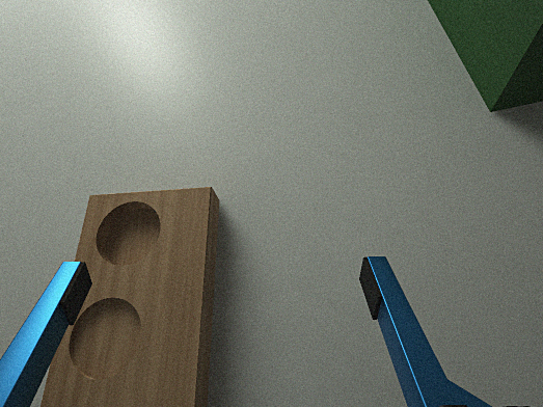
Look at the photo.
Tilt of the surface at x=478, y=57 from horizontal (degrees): 90 deg
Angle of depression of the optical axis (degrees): 64 deg
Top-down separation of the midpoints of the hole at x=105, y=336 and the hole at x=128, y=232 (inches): 2 inches
